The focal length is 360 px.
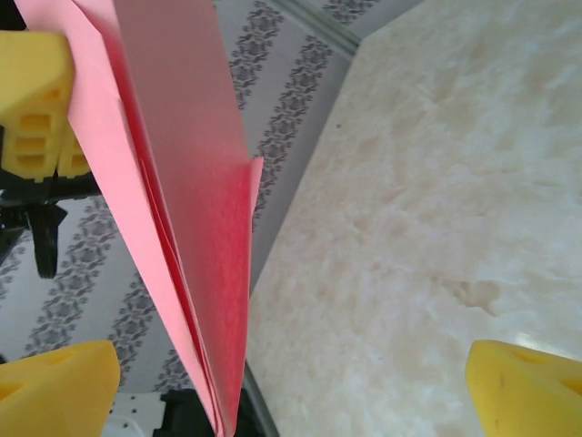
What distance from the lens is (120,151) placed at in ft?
0.338

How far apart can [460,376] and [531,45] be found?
321 millimetres

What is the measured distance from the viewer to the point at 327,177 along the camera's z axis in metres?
0.651

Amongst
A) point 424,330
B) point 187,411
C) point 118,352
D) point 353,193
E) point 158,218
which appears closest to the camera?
point 158,218

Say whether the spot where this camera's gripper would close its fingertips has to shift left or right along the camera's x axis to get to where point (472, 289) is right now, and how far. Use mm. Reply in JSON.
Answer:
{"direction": "right", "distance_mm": 156}

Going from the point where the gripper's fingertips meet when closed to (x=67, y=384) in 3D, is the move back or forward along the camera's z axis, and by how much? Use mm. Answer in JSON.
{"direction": "back", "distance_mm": 20}

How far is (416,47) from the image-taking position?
1.791 ft

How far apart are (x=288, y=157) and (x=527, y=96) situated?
0.519 metres

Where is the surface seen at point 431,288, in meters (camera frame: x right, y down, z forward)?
(0.136, 0.064, 0.347)

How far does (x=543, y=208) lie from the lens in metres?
0.279

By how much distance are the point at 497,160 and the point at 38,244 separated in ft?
1.219

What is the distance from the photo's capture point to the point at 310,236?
61.8 cm

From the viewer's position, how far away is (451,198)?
1.206ft

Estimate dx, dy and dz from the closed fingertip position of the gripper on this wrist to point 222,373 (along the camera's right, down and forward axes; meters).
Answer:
(-0.022, 0.011, 0.016)

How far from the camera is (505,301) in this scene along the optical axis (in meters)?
0.278

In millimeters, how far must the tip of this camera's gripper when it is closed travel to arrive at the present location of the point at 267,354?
526

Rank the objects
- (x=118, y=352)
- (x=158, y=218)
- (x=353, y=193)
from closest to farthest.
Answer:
(x=158, y=218) → (x=353, y=193) → (x=118, y=352)

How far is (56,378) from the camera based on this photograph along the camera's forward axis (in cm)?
7.1

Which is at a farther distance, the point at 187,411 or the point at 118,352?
the point at 118,352

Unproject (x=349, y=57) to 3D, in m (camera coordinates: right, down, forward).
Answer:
(0.129, -0.364, 0.788)

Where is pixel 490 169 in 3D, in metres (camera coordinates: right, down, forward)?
(0.189, -0.050, 0.338)

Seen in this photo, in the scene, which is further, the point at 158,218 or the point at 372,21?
the point at 372,21

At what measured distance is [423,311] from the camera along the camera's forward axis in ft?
1.129

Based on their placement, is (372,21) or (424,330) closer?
(424,330)

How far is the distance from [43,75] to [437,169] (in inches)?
15.04

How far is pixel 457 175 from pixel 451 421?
0.231 meters

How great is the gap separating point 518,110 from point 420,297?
20.0 centimetres
